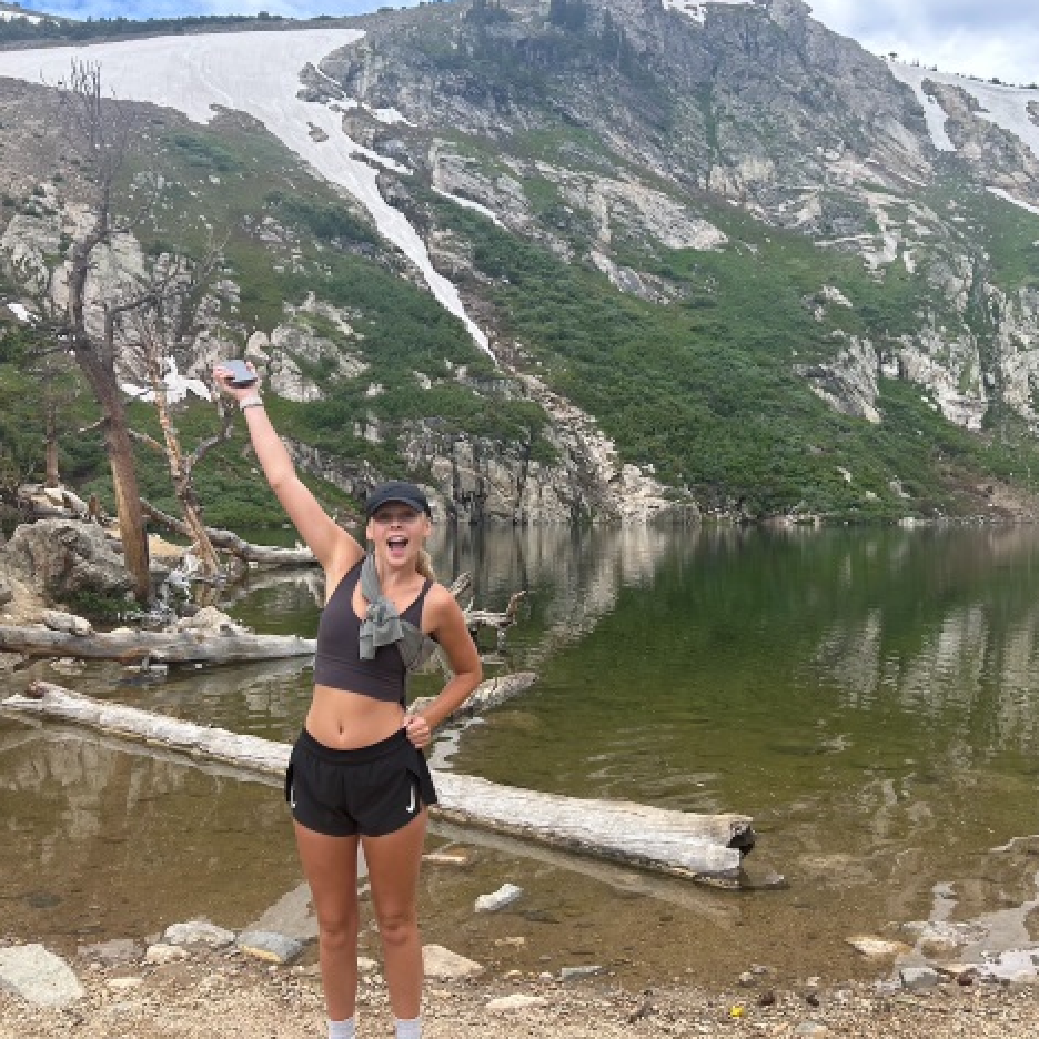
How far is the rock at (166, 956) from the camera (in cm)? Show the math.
Edge pixels: (144, 953), (188, 956)
Physical size ≈ 31.1 cm
Size in the image = √((188 − 144)² + (956 − 953)²) = 44 px
Focal length ≈ 920 px
Distance from the camera = focal length × physical size ÷ size in the image = 920 × 31.1 ÷ 44 = 650.3 cm
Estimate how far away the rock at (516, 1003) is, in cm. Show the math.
Edge pixels: (485, 1008), (545, 997)
Physical size ≈ 38.7 cm
Size in the image = √((545 − 485)² + (1008 − 997)²) = 61 px
Distance from the camera = focal length × physical size ÷ size in the image = 920 × 38.7 ÷ 61 = 583.7 cm
